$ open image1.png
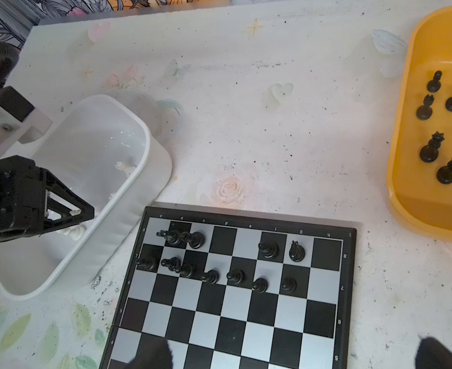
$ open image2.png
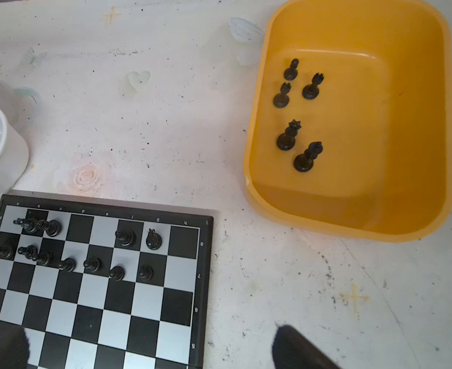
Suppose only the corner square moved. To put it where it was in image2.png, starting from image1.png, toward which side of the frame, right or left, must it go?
left
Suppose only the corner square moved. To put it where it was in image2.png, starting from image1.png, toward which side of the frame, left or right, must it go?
left
